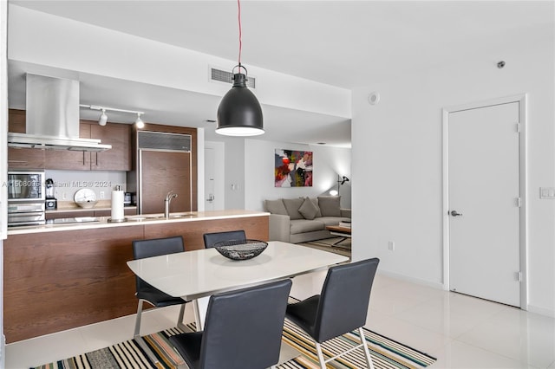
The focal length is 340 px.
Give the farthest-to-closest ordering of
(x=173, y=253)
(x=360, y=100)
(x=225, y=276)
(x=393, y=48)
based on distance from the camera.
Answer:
(x=360, y=100) → (x=393, y=48) → (x=173, y=253) → (x=225, y=276)

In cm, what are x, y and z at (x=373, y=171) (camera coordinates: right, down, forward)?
(132, -17, 462)

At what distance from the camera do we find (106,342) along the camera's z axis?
2.62 meters

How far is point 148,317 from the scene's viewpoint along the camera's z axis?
3100 mm

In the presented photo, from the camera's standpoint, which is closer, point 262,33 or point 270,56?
point 262,33

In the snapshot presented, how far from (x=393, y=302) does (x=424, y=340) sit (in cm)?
85

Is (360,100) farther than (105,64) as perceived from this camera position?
Yes

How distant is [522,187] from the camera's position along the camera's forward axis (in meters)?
3.28

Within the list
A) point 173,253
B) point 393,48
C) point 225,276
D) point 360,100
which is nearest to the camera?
point 225,276

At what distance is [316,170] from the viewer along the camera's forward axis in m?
8.48

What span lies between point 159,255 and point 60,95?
5.51ft

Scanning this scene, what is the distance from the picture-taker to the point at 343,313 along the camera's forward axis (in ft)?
6.21

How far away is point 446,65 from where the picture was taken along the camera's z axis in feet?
12.6

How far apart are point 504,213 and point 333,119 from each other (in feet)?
7.98

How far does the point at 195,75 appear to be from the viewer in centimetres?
341

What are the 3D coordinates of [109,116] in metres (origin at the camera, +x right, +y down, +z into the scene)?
(-2.26, -0.92, 4.51)

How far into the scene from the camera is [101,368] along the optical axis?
2242mm

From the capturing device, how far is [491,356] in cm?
238

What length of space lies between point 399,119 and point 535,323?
2562 millimetres

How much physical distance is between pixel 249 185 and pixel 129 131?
2763 millimetres

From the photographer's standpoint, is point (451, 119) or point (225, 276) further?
point (451, 119)

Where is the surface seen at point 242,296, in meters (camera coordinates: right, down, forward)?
(-0.15, 0.47, 1.41)

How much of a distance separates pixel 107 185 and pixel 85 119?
108cm
